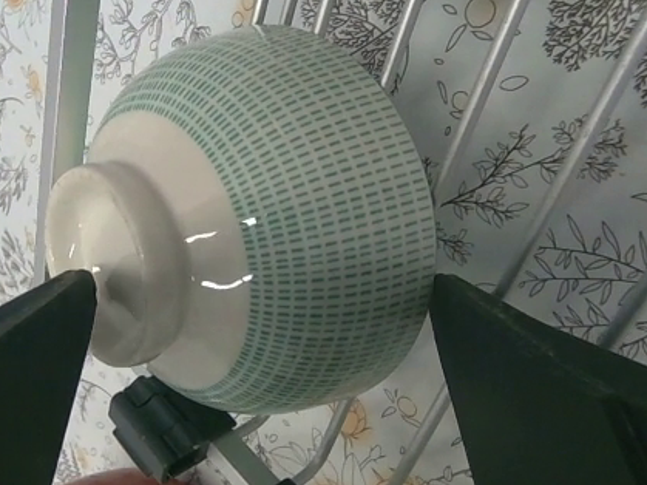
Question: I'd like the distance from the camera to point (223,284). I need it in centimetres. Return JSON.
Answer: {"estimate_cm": 13.0}

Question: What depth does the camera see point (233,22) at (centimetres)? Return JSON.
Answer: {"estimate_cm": 23.5}

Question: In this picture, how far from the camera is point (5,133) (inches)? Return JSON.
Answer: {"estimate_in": 15.8}

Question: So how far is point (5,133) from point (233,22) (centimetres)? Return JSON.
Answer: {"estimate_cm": 25.0}

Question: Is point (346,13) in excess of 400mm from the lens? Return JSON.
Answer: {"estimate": false}

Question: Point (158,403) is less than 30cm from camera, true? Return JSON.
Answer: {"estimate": true}

